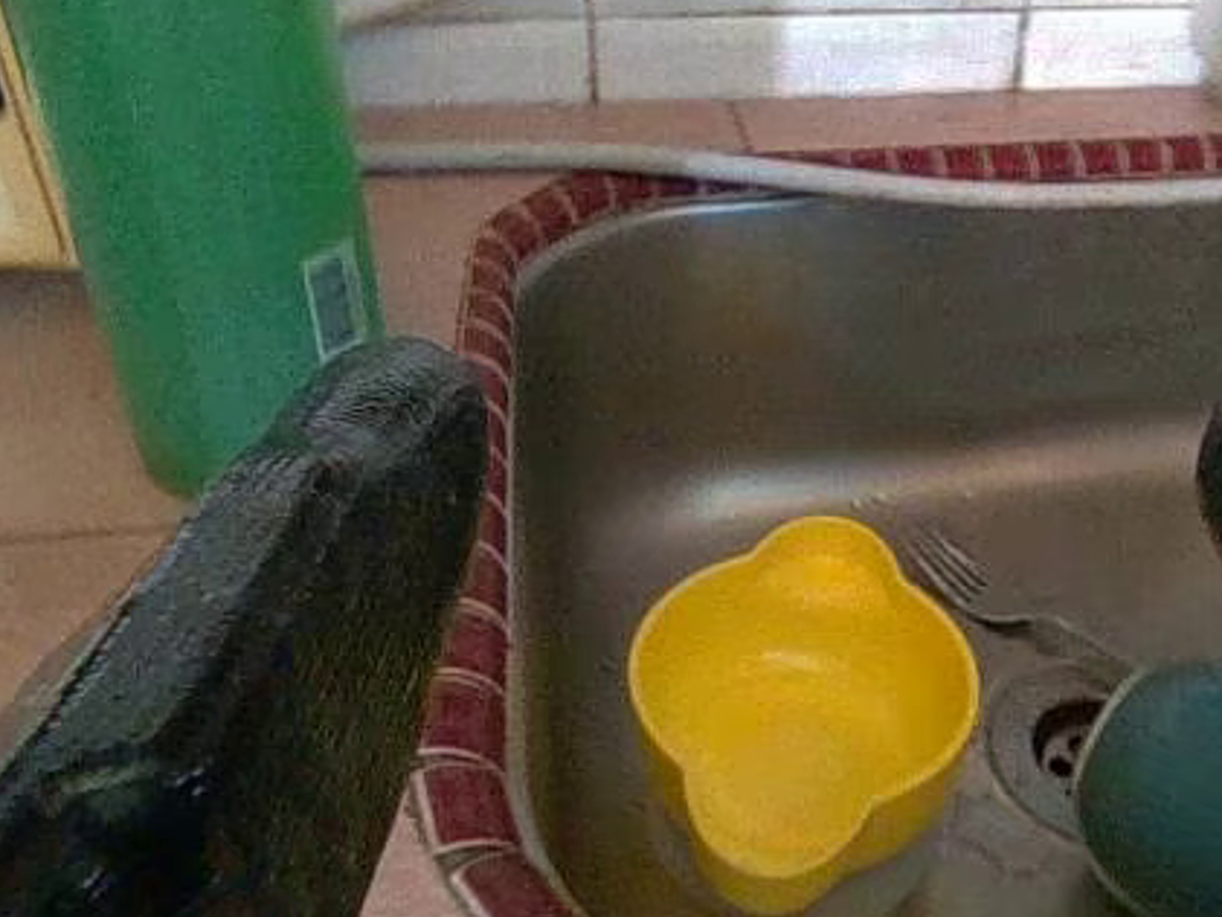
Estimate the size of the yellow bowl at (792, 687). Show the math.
Actual size ≈ 10.5 cm
Edge pixels: (722, 563), (890, 857)
Apparent size = √((890 - 722)² + (857 - 563)²) = 339 px
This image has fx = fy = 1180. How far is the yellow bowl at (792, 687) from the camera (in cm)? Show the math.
Distance from the camera = focal length × actual size / apparent size = 1180 × 10.5 / 339 = 36.5 cm
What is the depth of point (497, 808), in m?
0.199
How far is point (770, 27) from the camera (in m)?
0.491
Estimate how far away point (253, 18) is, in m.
0.216
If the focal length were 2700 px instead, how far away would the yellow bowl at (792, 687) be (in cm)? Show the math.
Distance from the camera = focal length × actual size / apparent size = 2700 × 10.5 / 339 = 83.6 cm
